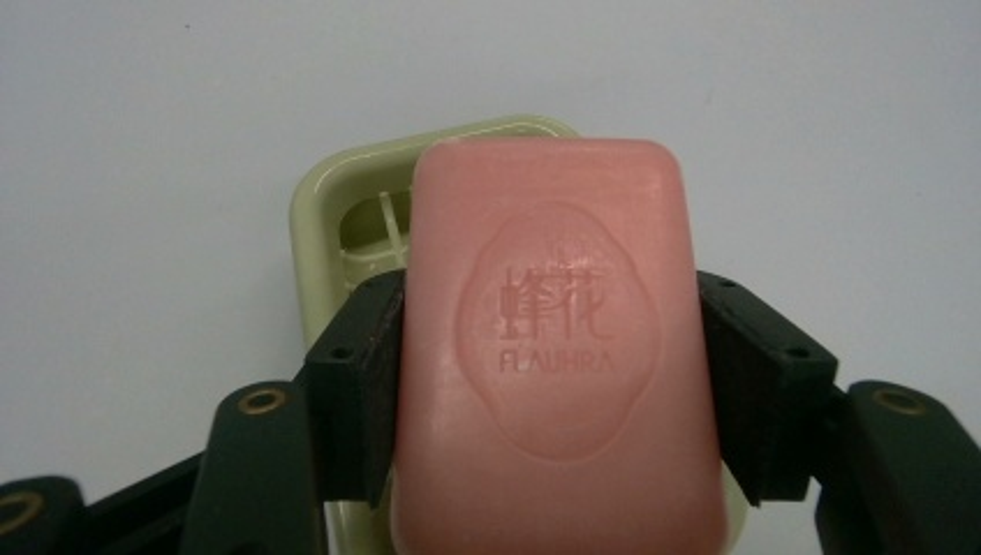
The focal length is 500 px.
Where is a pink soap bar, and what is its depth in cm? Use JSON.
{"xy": [556, 447], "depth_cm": 6.8}
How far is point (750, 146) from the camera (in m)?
0.185
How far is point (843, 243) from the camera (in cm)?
16.7
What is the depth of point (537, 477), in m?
0.067
